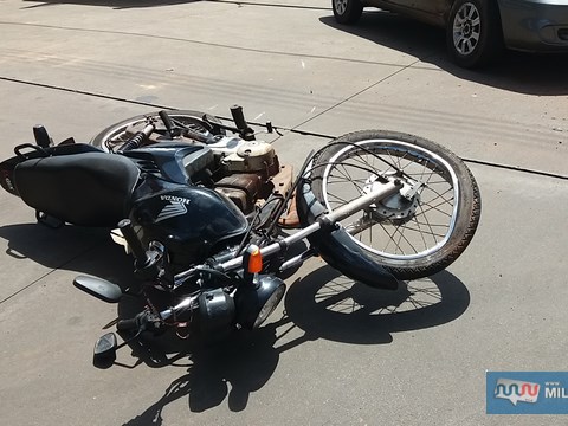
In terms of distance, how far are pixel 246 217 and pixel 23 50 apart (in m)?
7.23

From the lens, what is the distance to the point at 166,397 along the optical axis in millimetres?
2896

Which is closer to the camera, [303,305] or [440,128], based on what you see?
[303,305]

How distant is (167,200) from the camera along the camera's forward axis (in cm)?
324

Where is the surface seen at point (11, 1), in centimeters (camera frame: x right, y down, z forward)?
(-568, -440, 1390)

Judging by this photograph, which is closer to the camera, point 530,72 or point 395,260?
point 395,260

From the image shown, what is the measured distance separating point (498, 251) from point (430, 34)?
209 inches

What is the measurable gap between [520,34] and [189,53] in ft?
13.1

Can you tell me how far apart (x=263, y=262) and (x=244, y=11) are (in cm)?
850

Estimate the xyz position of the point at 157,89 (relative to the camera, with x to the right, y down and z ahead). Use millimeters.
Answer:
(-1325, -1300, 7016)

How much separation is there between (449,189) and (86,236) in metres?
2.30

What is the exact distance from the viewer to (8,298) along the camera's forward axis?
146 inches

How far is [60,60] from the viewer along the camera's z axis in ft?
28.0

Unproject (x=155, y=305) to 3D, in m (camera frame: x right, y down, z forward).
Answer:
(-0.67, 0.48, 3.46)

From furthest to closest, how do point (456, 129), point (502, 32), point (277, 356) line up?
point (502, 32)
point (456, 129)
point (277, 356)

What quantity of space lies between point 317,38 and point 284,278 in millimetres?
5530

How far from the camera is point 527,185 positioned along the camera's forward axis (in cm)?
444

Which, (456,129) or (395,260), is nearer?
(395,260)

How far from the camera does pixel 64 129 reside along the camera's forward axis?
6.07m

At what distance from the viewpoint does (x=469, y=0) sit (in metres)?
6.67

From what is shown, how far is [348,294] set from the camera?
3480 mm

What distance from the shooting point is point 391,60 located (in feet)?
24.0

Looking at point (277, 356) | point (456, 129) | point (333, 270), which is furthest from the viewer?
point (456, 129)
